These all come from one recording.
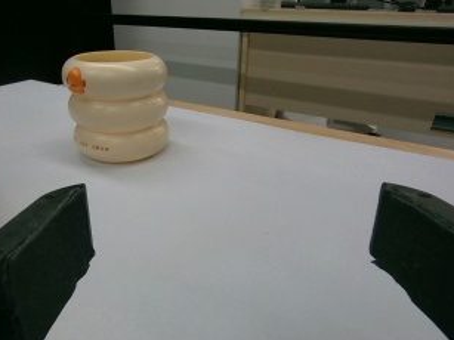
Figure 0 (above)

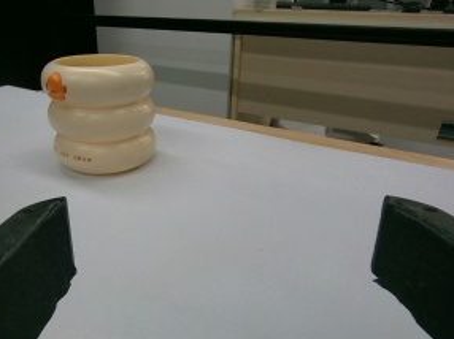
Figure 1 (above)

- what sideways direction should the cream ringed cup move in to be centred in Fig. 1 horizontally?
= right
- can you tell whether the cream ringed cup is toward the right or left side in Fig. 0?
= left
